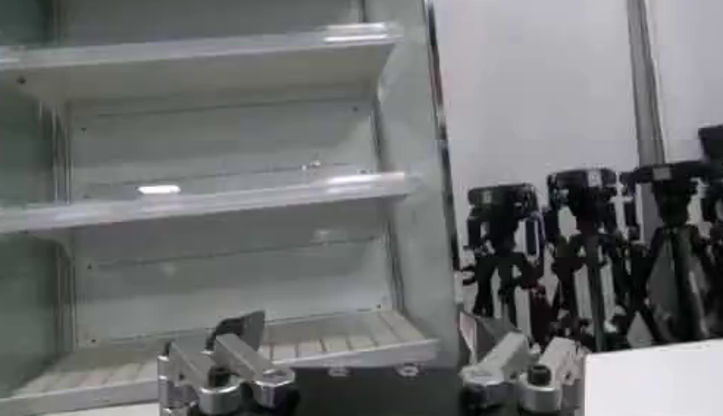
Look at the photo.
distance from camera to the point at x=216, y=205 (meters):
1.01
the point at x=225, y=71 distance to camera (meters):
1.20
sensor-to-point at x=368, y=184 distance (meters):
1.09
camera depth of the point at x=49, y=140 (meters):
1.27
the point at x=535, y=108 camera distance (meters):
1.82
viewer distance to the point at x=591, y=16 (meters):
1.88
